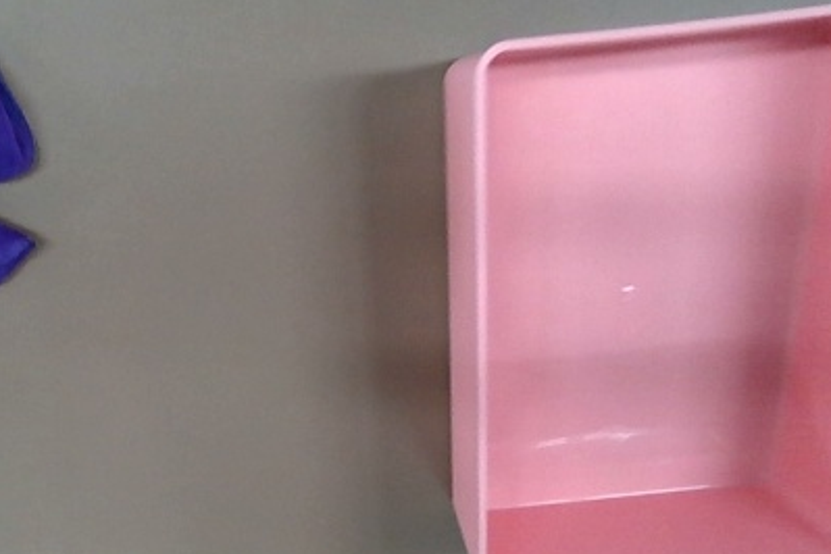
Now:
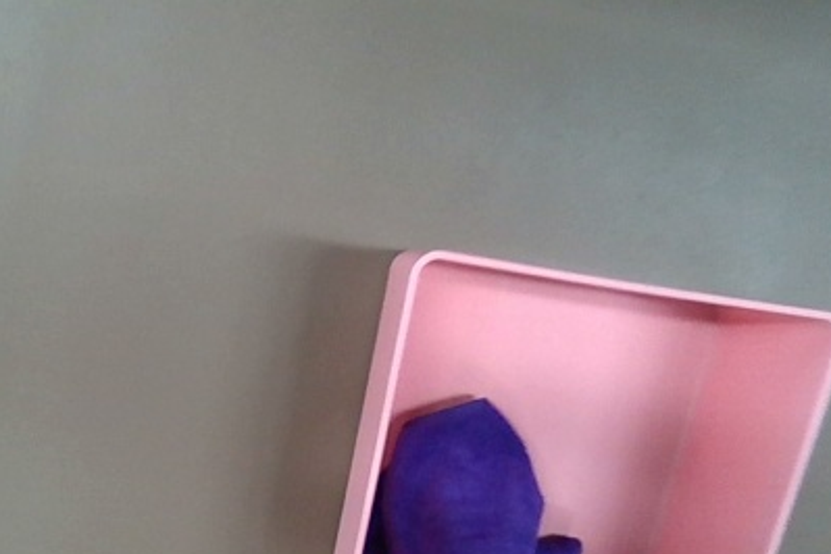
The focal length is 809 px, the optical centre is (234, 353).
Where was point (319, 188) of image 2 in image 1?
[347, 12]
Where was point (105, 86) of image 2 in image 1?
out of view
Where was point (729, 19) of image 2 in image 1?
out of view
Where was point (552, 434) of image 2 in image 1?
[661, 218]
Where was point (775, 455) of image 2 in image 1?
out of view
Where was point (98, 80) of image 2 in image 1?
out of view
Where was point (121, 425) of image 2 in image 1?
[200, 325]
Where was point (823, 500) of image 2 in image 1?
out of view
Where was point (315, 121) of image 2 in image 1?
out of view
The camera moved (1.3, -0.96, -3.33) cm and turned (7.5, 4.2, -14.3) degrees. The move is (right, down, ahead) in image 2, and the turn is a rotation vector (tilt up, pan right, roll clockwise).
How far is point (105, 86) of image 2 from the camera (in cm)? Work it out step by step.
Match in image 1: out of view, so can't triangulate
Estimated depth ≈ 49.2 cm
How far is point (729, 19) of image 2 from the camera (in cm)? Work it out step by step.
Match in image 1: out of view, so can't triangulate
Estimated depth ≈ 48.4 cm
